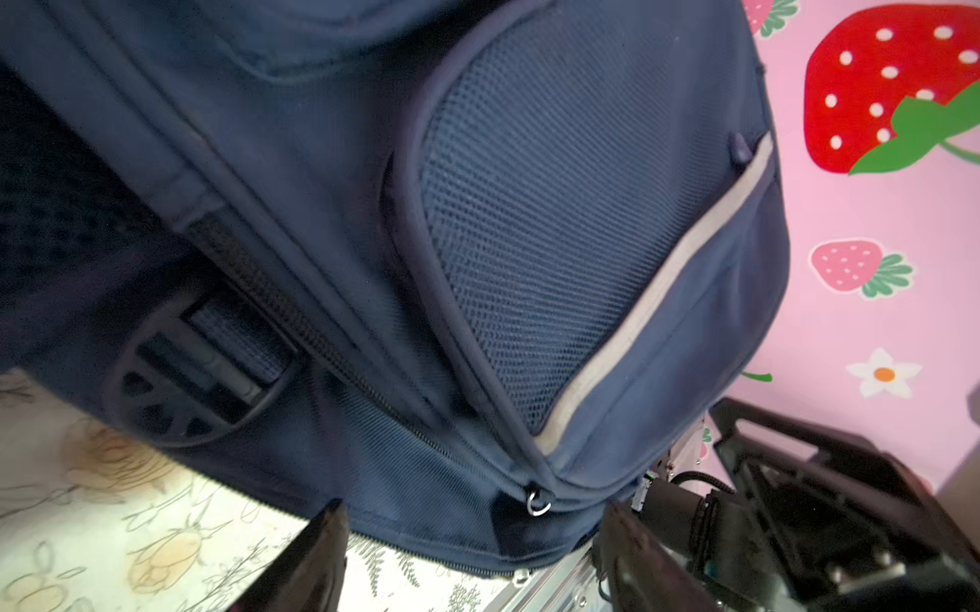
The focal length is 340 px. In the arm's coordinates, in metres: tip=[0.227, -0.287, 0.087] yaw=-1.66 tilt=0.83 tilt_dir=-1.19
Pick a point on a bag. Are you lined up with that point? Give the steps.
Bag: at (471, 194)
Spot straight below the gripper: (396, 464)
Gap right in the picture ≈ -0.005 m, after correcting for the viewing angle (in raw pixels, the point is right of the landing spot)
Gap up in the picture ≈ 0.079 m
Picture right, in the arm's axes = (cos(yaw), sin(yaw)) = (cos(-1.66), sin(-1.66)) = (-0.089, -0.996)
Picture up, in the arm's axes = (-sin(yaw), cos(yaw)) = (0.996, -0.089)
Move = gap right * picture right + gap up * picture up = -0.005 * (-0.089, -0.996) + 0.079 * (0.996, -0.089) = (0.079, -0.002) m
New position = tip + move = (0.227, -0.287) + (0.079, -0.002) = (0.306, -0.289) m
Distance to move = sqrt(0.079^2 + (-0.002)^2) = 0.079 m
Lined up (within 0.02 m)? 0.079 >= 0.02, so no
